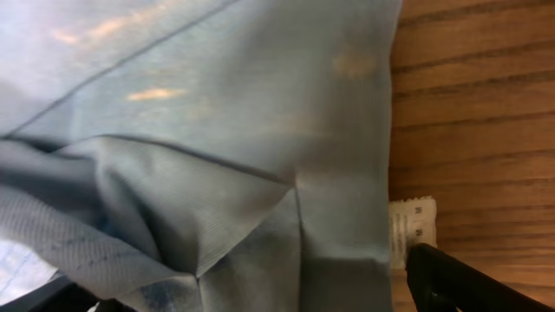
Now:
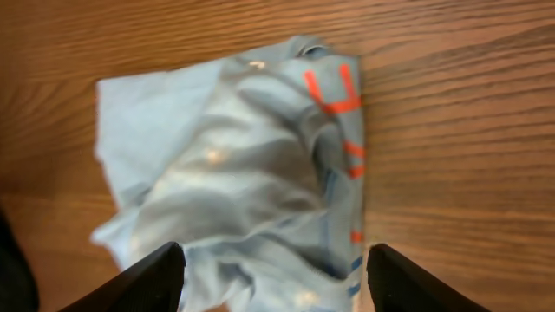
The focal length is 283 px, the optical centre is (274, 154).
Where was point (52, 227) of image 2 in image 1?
out of view
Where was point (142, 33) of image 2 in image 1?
out of view
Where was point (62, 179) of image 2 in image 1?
out of view
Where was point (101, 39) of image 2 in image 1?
out of view
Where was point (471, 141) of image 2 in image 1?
out of view
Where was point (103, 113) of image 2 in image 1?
out of view
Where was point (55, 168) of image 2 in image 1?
out of view
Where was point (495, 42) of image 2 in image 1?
out of view
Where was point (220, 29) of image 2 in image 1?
out of view
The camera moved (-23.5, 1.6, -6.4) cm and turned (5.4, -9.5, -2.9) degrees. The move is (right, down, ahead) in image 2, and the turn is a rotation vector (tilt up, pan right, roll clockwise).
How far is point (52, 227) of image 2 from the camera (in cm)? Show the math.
In image 1: out of view, so can't triangulate
Depth ≈ 32.8 cm
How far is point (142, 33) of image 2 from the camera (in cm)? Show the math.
In image 1: out of view, so can't triangulate
Depth ≈ 24.0 cm
